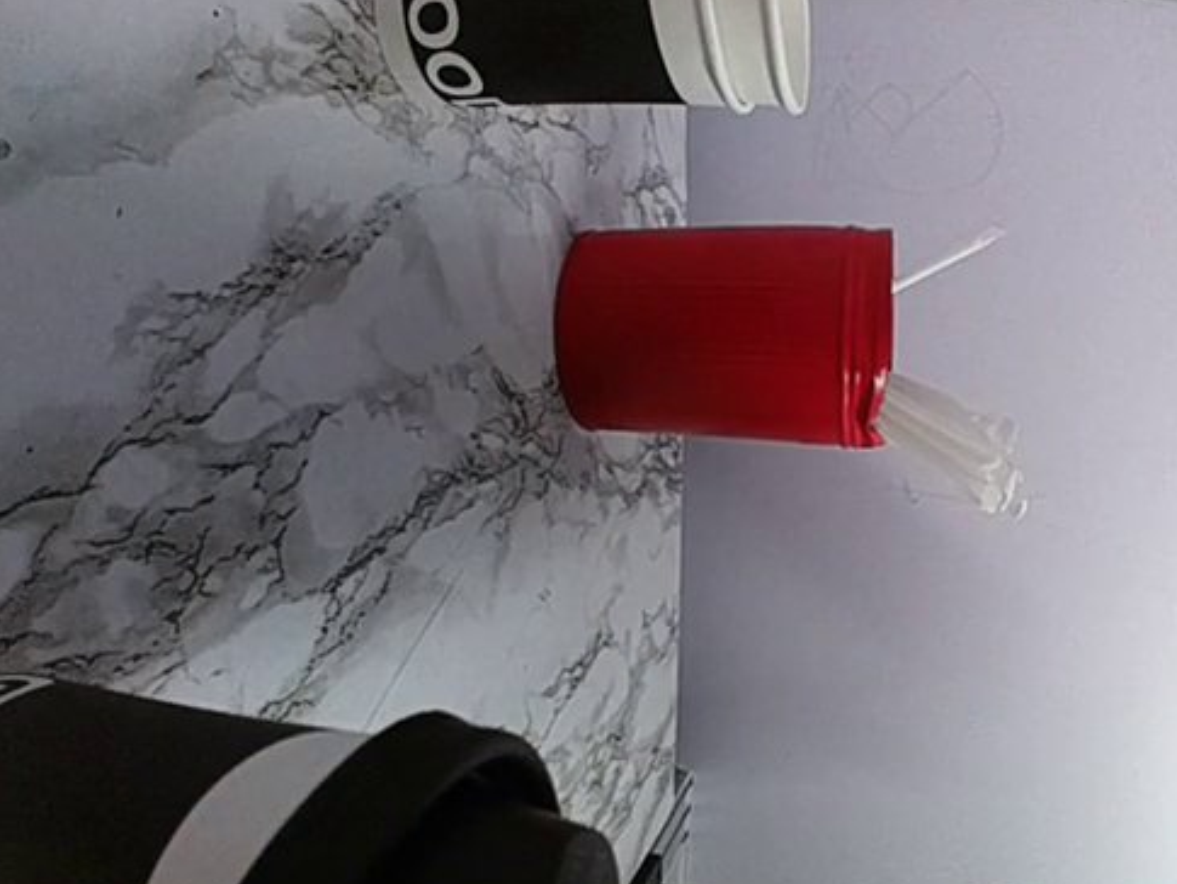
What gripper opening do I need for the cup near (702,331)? 9.8 centimeters.
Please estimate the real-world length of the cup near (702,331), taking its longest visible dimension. 15.3 centimeters.
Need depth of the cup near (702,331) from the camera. 35.8 centimeters.
